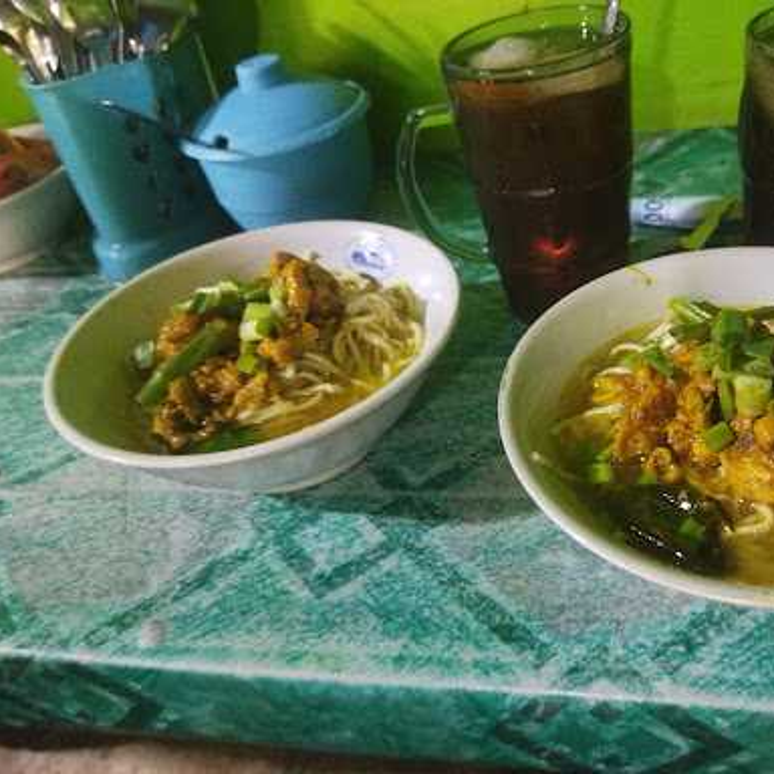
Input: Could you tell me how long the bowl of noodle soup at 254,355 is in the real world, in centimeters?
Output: 19.3 centimeters
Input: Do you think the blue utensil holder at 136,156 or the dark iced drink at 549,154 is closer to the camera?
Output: the dark iced drink
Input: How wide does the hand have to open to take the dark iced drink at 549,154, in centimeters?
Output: 7.0 centimeters
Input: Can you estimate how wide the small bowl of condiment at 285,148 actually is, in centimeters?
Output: 9.2 centimeters
